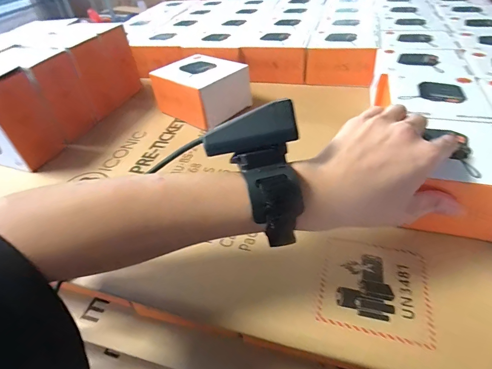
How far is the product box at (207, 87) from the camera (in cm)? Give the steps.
Edges: (152, 90), (251, 90)
Real span: about 14.9 cm
Span in the image = 251 - 152 = 99 px
Focal length: about 310 px
Depth = focal length * real span / span in the image = 310 * 14.9 / 99 = 46.7 cm
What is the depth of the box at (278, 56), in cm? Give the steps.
Edges: (240, 56), (305, 56)
Real span: about 11.9 cm
Span in the image = 305 - 240 = 65 px
Depth = focal length * real span / span in the image = 310 * 11.9 / 65 = 56.8 cm
